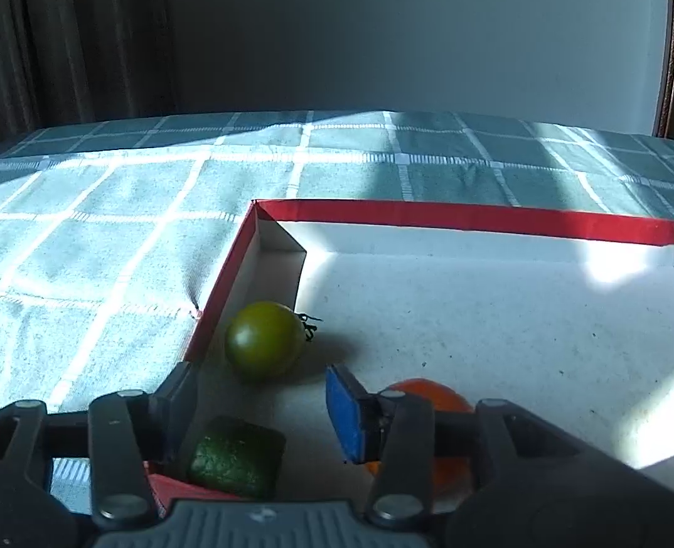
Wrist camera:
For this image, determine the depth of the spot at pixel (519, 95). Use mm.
973

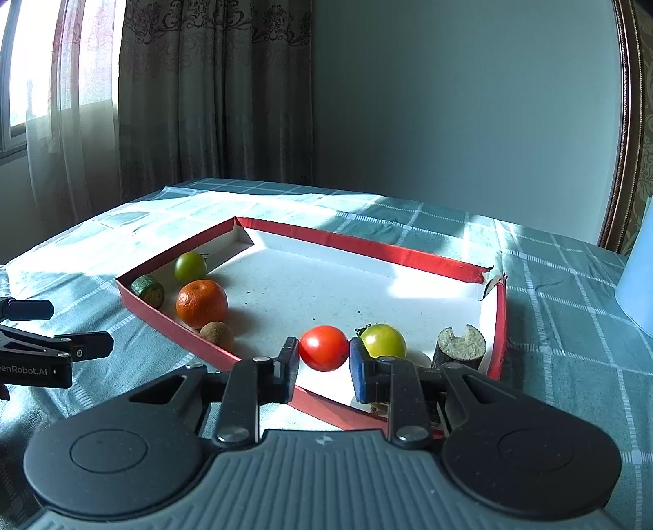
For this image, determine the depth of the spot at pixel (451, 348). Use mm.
180

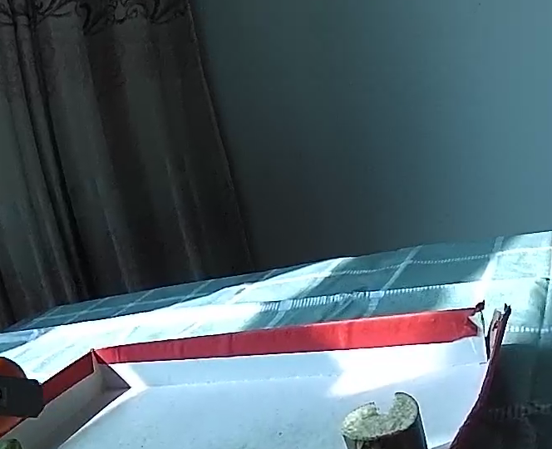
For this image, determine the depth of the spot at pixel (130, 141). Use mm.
1375

